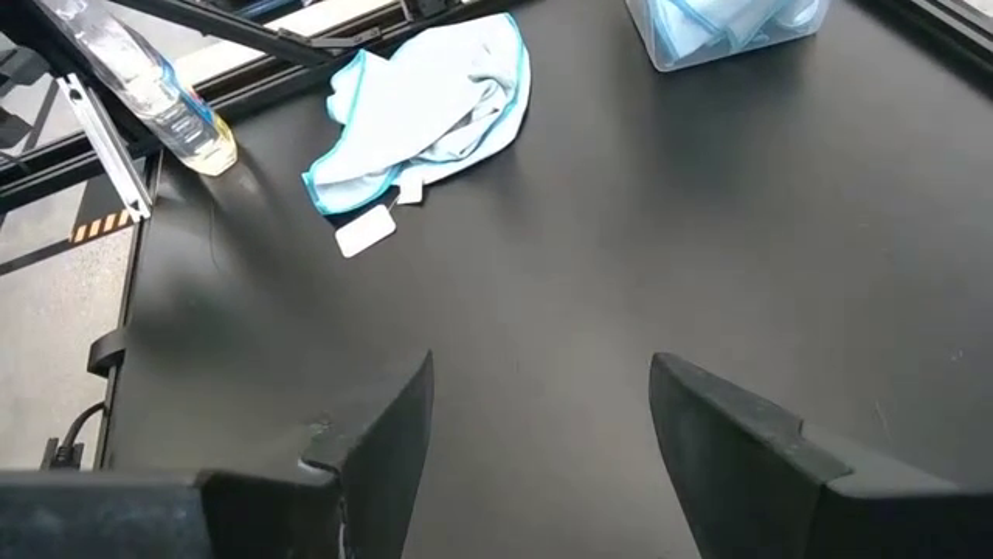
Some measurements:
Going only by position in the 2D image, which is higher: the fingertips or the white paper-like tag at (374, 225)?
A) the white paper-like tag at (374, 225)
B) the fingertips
A) the white paper-like tag at (374, 225)
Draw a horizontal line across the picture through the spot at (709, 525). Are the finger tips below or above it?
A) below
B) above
B) above
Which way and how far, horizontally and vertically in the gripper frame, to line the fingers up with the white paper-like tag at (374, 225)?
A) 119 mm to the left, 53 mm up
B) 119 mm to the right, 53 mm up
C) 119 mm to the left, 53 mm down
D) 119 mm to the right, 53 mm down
C) 119 mm to the left, 53 mm down
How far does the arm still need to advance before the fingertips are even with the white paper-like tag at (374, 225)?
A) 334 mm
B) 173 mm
A) 334 mm
